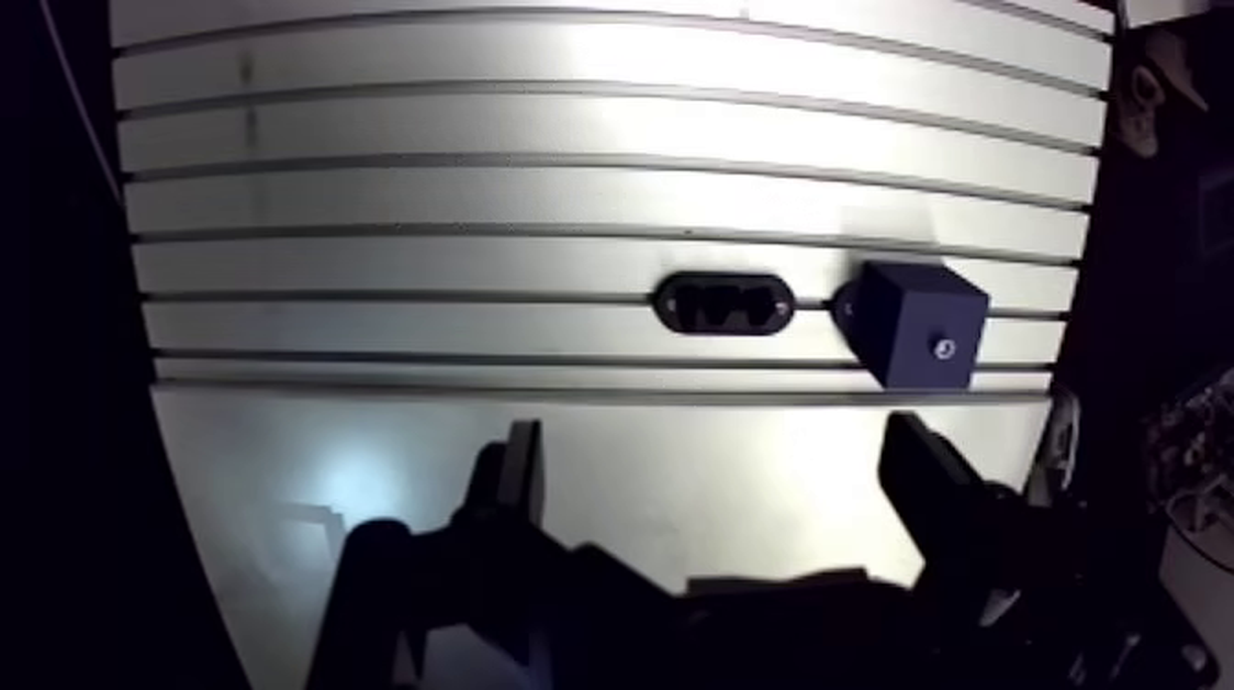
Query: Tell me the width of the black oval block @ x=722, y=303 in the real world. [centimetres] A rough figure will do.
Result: 5 centimetres.
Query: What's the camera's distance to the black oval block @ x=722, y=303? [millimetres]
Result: 492 millimetres.
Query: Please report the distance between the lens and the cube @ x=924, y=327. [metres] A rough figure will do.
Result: 0.45 metres.
